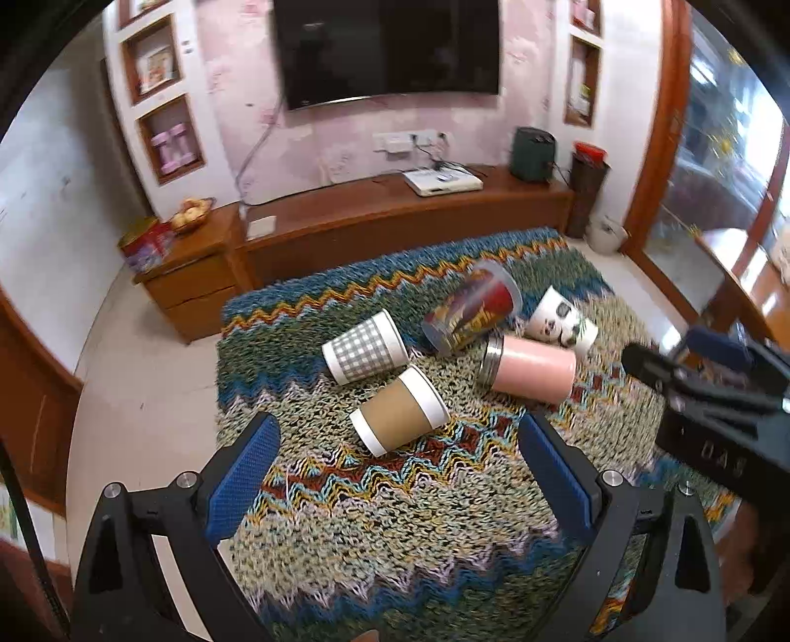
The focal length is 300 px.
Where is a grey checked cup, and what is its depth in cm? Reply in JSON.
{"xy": [365, 347], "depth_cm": 32.7}
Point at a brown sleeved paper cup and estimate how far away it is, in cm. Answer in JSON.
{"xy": [400, 411], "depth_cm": 27.4}
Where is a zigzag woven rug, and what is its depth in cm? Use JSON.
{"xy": [395, 518], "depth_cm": 26.0}
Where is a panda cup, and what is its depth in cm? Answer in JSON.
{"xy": [560, 321], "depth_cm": 33.2}
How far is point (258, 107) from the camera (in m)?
0.99
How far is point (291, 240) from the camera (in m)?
1.18
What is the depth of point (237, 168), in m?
1.18
